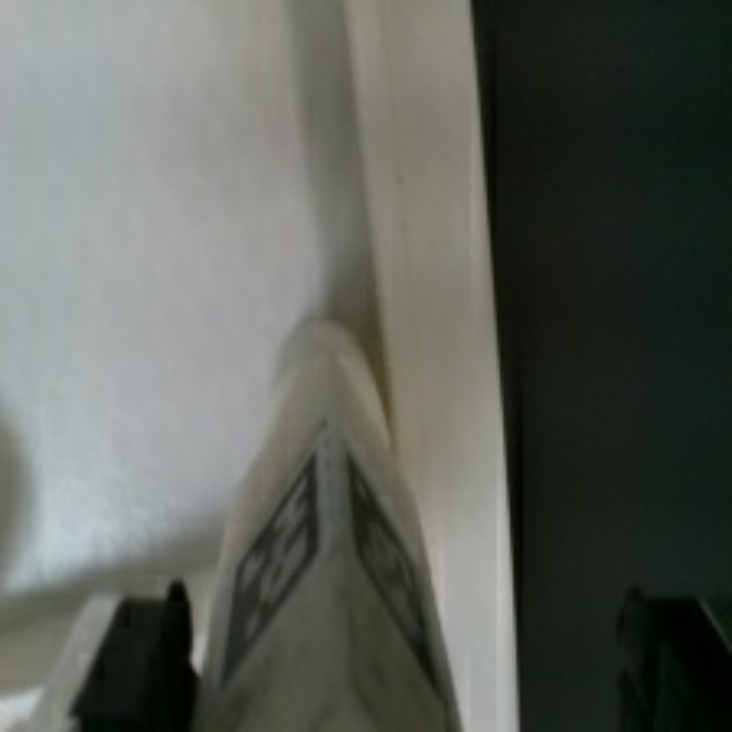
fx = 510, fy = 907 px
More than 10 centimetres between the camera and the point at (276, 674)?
nope
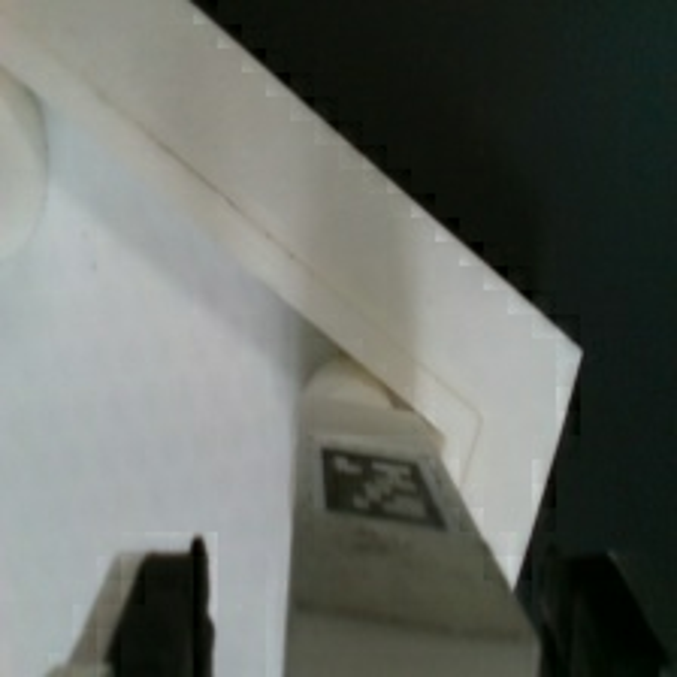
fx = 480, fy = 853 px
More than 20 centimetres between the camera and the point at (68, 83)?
nope
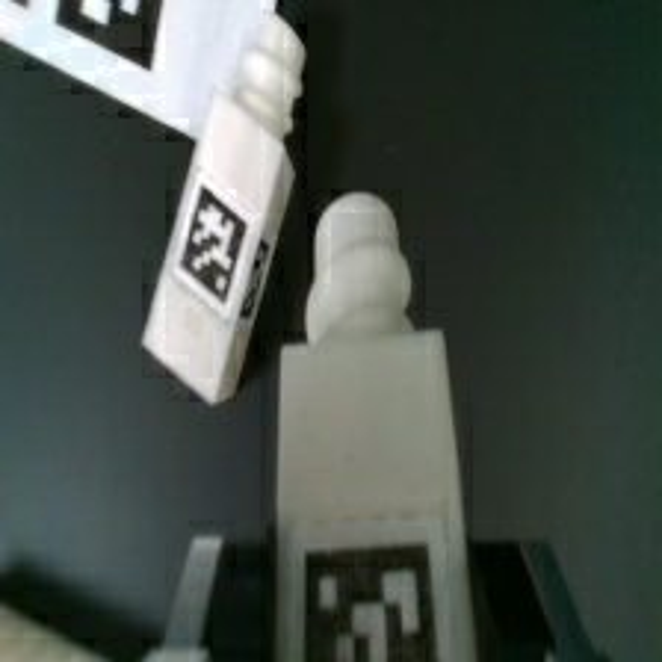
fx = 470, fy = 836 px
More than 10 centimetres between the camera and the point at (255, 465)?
yep
